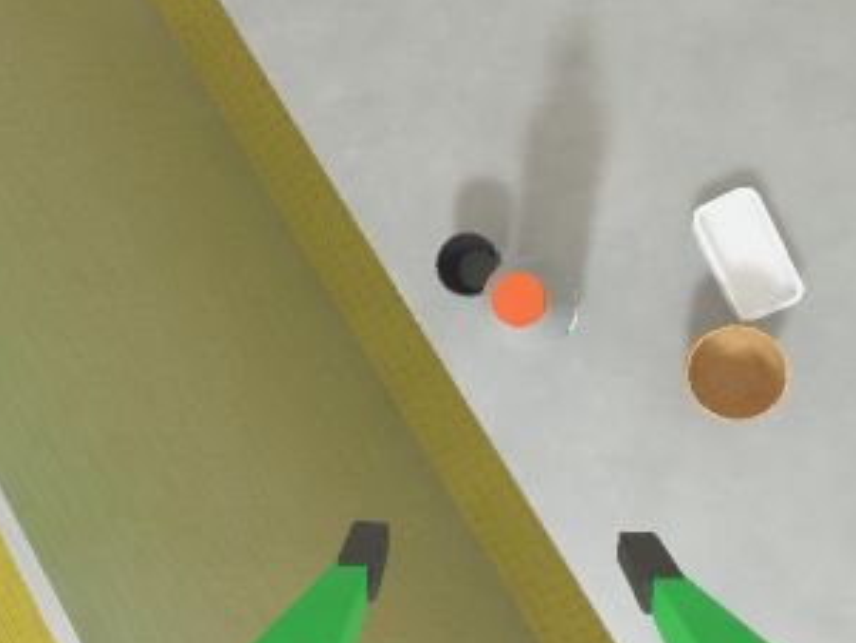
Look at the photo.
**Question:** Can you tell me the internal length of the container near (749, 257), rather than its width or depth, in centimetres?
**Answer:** approximately 9cm

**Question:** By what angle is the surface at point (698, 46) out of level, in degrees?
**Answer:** approximately 0°

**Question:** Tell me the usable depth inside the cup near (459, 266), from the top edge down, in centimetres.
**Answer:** approximately 5cm

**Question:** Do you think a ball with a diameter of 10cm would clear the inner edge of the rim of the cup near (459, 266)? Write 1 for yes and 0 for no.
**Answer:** 0

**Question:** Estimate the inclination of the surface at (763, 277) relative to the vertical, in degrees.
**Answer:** approximately 90°

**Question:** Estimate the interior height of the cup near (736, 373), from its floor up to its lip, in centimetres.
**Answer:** approximately 5cm

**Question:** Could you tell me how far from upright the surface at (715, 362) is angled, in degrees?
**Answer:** approximately 90°

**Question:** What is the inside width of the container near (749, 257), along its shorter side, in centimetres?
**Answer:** approximately 4cm

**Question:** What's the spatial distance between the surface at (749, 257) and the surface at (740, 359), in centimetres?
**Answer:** approximately 8cm

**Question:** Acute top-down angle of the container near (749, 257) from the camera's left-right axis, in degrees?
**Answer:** approximately 65°

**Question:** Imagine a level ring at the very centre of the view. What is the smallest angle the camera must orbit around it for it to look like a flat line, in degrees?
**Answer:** approximately 75°

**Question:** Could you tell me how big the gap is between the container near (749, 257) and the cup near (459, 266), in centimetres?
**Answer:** approximately 15cm

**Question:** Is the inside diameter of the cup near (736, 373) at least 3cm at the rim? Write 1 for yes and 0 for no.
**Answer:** 1

